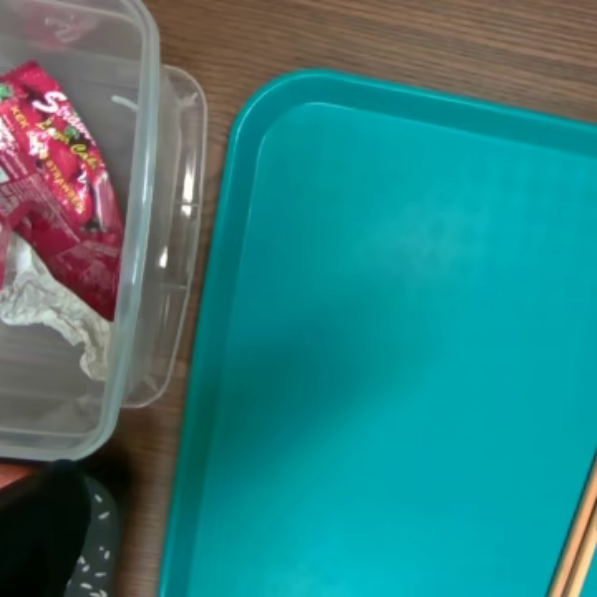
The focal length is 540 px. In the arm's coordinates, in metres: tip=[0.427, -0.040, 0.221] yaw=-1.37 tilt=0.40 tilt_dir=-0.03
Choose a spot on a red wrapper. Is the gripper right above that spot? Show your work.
Red wrapper: pixel (15, 131)
Going straight down, the gripper lands at: (309, 332)
Offset right in the image ≈ -0.149 m
Offset up in the image ≈ 0.106 m
Image right, in the arm's axes = (cos(yaw), sin(yaw)) = (cos(-1.37), sin(-1.37)) = (0.199, -0.980)
Image up, in the arm's axes = (-sin(yaw), cos(yaw)) = (0.980, 0.199)
Move = offset right × image right + offset up × image up = -0.149 × (0.199, -0.980) + 0.106 × (0.980, 0.199) = (0.074, 0.167) m
Goal = tip + move = (0.427, -0.040) + (0.074, 0.167) = (0.501, 0.127) m
Distance to move = √(0.074² + 0.167²) = 0.183 m
Lined up (within 0.02 m)? 0.183 ≥ 0.02, so no
